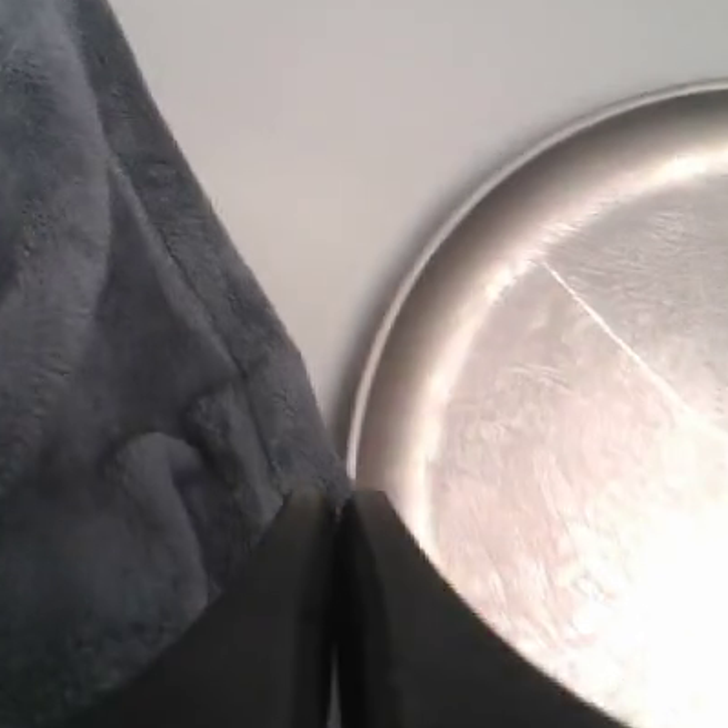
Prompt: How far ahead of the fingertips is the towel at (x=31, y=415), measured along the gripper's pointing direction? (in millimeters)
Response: Approx. 85 mm.

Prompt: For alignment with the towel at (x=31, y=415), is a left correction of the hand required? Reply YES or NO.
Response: YES.

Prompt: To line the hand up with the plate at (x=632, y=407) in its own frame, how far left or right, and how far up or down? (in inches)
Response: Right: 3.6 in, down: 1.4 in.

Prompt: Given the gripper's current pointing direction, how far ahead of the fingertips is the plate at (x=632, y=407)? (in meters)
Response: Approx. 0.144 m.

